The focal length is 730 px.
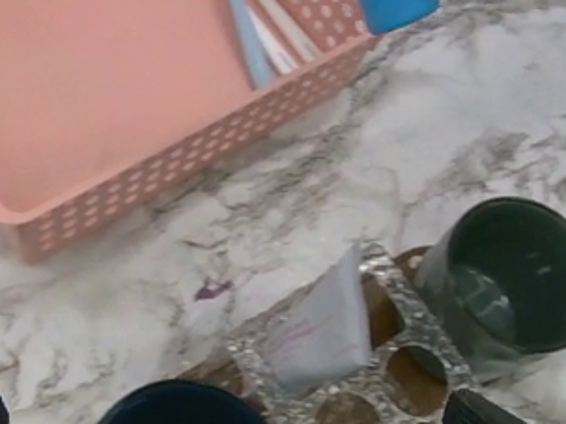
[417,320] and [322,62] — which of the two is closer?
[417,320]

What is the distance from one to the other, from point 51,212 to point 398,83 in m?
0.304

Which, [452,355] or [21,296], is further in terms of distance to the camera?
[21,296]

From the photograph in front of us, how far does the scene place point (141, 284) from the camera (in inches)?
18.05

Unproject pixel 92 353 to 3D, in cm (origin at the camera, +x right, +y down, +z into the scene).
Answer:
(-11.5, 8.5, 43.1)

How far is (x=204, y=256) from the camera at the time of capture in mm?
477

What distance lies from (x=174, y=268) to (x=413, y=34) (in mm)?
282

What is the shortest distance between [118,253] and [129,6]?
191 millimetres

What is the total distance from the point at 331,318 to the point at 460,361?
0.345 feet

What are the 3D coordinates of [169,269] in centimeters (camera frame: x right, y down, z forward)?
(-7.3, 3.8, 46.7)

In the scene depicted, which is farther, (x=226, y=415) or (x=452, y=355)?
(x=452, y=355)

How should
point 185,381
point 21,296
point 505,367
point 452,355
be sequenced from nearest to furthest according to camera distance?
1. point 185,381
2. point 452,355
3. point 505,367
4. point 21,296

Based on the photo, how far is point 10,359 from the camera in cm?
41.7

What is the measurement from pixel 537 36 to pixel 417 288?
321 mm

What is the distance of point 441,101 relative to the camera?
1.917 ft

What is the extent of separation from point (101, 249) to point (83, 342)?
63 mm

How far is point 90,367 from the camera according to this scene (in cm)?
42.7

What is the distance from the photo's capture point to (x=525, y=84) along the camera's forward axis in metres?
0.614

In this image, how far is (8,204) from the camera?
45.7cm

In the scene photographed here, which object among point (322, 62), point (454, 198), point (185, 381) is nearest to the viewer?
point (185, 381)

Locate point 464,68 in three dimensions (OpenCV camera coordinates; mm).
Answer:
(143, -112, 605)

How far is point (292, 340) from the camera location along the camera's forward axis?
12.87 inches

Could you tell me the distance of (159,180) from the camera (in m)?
0.462
